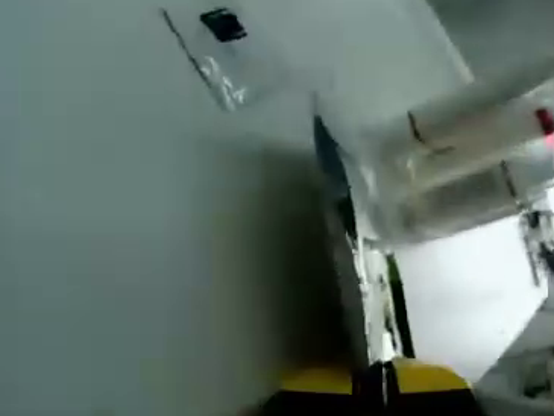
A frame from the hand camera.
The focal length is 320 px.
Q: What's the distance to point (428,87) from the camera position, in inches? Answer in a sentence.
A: The distance between the lens and point (428,87) is 16.6 in.
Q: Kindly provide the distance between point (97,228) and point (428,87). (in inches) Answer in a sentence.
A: The segment joining point (97,228) and point (428,87) has a length of 18.6 in.
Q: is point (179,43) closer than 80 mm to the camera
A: no
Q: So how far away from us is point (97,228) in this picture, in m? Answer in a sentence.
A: The distance between the lens and point (97,228) is 0.088 m.
